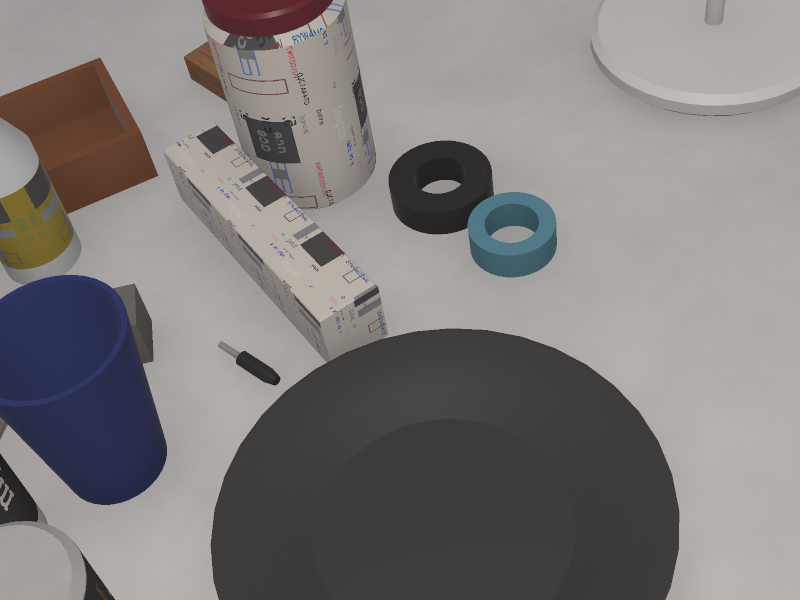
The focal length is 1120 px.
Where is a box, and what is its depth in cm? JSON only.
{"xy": [277, 244], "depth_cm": 63.7}
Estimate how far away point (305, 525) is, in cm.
56.0
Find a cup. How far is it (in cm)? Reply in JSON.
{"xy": [94, 415], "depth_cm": 52.3}
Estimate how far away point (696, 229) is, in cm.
66.2
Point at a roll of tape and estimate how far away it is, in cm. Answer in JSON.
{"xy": [517, 252], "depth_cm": 64.3}
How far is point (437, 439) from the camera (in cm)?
58.5
